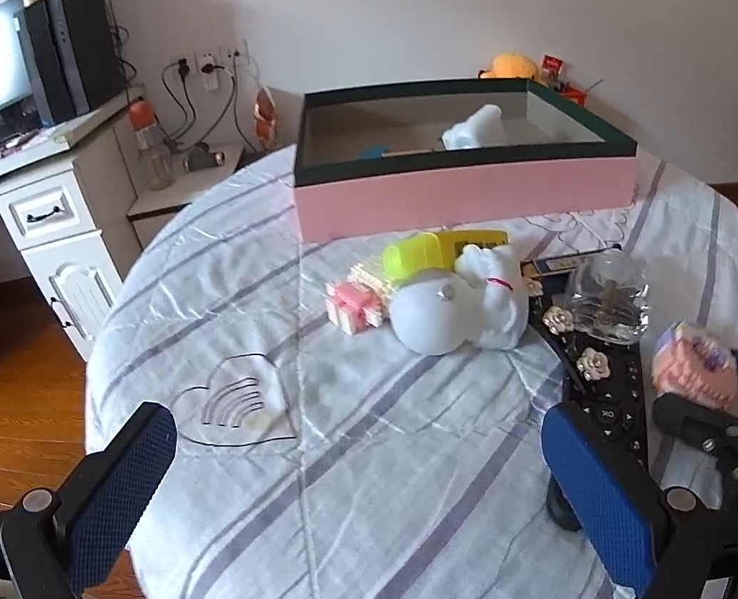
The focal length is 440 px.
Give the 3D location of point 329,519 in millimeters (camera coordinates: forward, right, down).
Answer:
(159, -15, 87)

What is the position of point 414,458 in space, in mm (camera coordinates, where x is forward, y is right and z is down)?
(178, 19, 67)

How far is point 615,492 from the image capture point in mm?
70

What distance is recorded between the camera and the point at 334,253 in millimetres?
305

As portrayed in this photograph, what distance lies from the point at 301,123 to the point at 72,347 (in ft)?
4.505

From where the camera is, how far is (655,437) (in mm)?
165

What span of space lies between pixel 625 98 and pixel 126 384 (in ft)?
6.013

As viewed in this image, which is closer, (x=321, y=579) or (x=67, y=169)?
(x=321, y=579)

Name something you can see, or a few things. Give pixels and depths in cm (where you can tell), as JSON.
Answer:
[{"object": "white plush toy", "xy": [458, 300], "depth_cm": 20.2}, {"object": "small pink block", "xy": [355, 303], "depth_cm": 23.7}, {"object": "desk", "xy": [29, 179], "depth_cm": 79.7}, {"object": "glass bottle", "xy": [610, 294]}, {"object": "pink box", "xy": [466, 193], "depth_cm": 31.2}, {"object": "yellow box", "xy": [437, 251], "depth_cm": 23.6}]

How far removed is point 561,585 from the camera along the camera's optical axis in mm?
125

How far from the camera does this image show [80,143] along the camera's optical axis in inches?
33.91

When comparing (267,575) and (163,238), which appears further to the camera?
(163,238)

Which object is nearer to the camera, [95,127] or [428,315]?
[428,315]

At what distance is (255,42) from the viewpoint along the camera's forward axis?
1.170m

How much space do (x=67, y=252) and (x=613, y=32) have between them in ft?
6.266

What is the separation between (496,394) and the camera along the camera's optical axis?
0.201m

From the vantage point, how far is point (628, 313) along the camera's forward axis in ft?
0.652

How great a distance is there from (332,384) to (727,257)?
0.306 m
